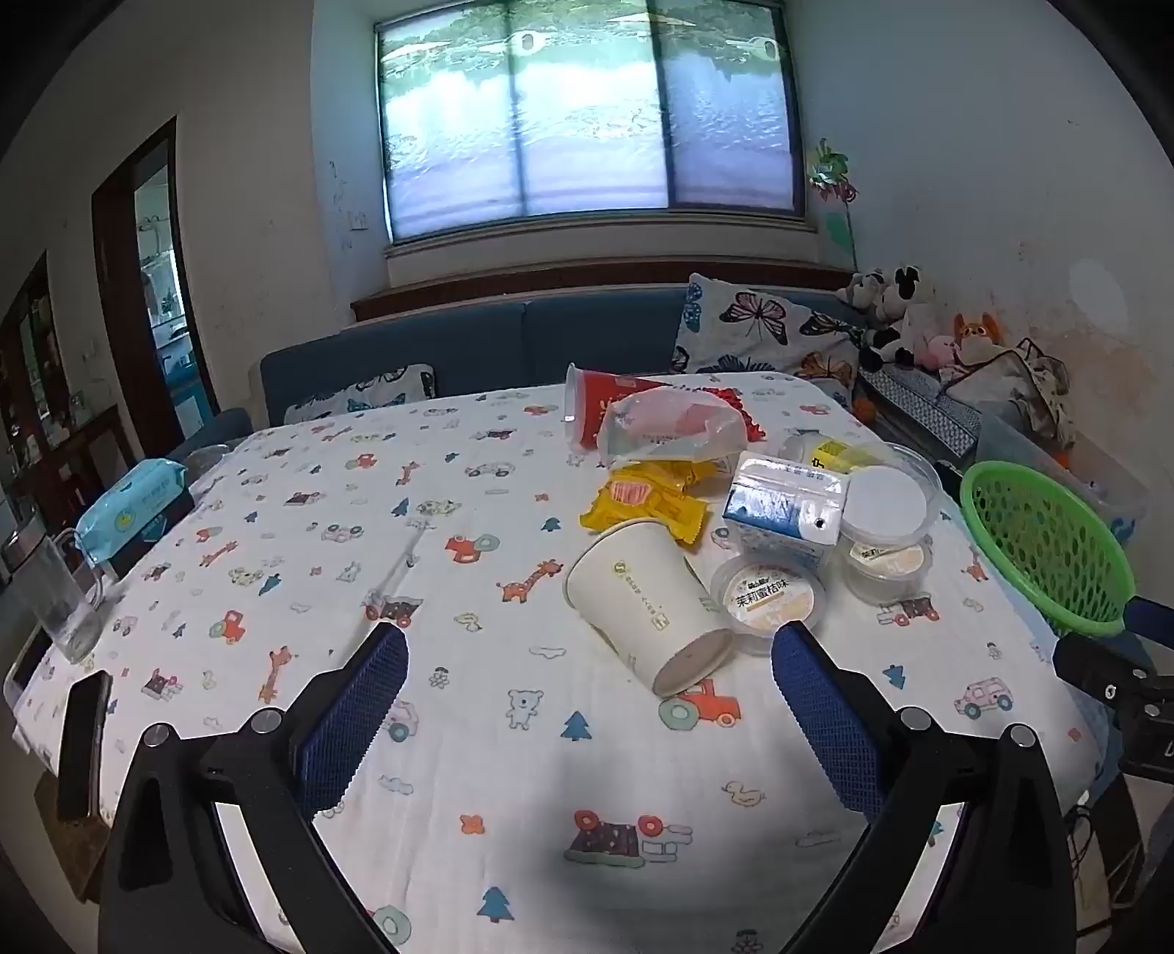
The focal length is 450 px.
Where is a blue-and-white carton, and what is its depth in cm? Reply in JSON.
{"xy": [782, 507], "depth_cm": 22.0}
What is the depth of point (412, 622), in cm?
29.1
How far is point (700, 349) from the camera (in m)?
1.236
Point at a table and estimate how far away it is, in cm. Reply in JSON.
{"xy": [456, 742], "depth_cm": 21.3}
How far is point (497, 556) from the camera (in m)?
0.346
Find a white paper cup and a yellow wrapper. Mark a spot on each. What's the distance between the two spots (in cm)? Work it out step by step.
White paper cup: pixel (646, 602), depth ≈ 22.3 cm
Yellow wrapper: pixel (646, 503), depth ≈ 34.8 cm
Gap across the image ≈ 5.1 cm
Depth gap = 34.8 - 22.3 = 12.5 cm
Total distance = √(gap across the image² + depth gap²) = √(5.1² + 12.5²) = 13.5 cm
